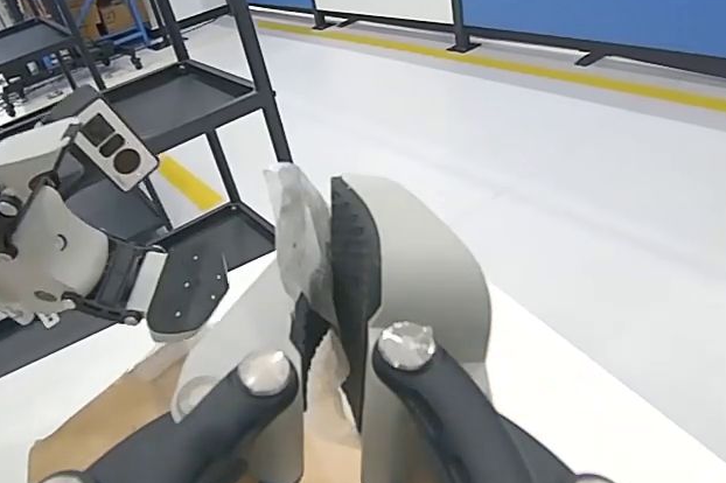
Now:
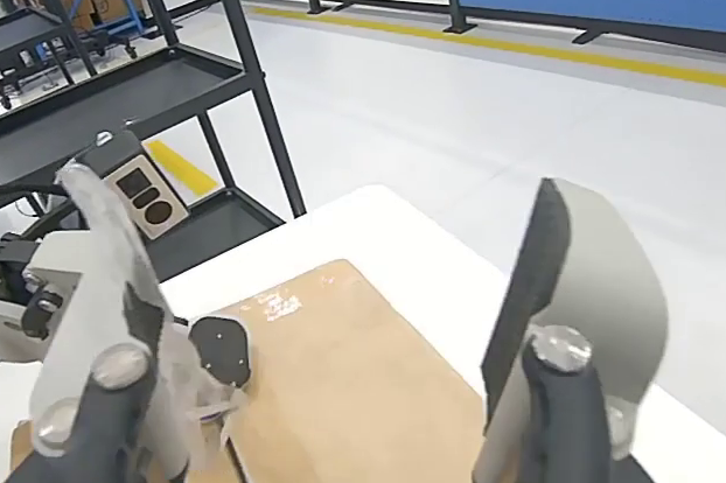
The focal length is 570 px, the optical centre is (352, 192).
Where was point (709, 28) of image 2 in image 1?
[711, 54]
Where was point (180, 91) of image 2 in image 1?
[189, 107]
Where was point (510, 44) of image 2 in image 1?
[514, 65]
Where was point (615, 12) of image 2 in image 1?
[619, 35]
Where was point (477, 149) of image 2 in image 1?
[480, 169]
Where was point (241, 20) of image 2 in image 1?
[252, 36]
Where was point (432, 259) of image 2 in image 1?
hidden
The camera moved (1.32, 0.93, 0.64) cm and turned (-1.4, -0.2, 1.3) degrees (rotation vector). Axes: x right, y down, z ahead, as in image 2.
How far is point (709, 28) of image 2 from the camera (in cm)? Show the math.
Match in image 1: (711, 54)
Lens distortion: too large to triangulate
Depth by eye ≈ 208.7 cm
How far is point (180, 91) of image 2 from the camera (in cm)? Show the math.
Match in image 1: (189, 107)
Lens distortion: small
With the camera's turn undone = (189, 107) rotated by (1.4, 0.2, -1.3) degrees = (188, 97)
Shift in x = 188 − 180 = 8 px, too small to triangulate
Depth by eye ≈ 86.3 cm
